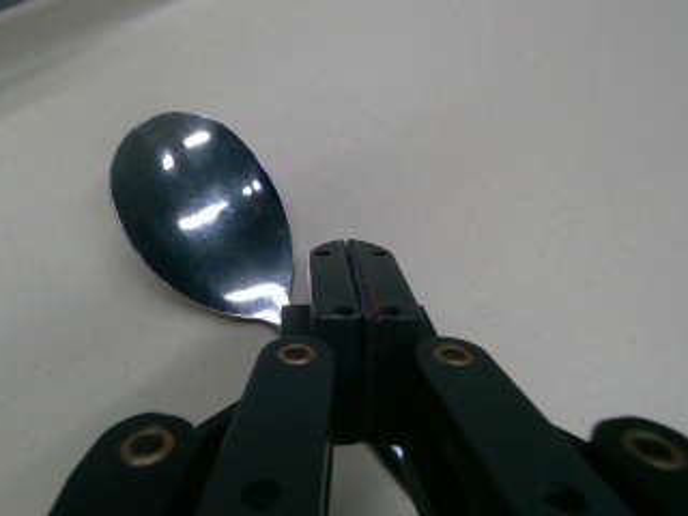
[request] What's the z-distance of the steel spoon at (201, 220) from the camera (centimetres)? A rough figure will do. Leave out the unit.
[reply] 10
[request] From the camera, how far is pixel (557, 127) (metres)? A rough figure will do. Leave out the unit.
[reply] 0.15
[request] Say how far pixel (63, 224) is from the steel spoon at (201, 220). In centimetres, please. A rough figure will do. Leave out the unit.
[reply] 4
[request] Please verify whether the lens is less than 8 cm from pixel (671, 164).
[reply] No.
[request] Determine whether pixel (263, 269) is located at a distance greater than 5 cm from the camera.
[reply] Yes.
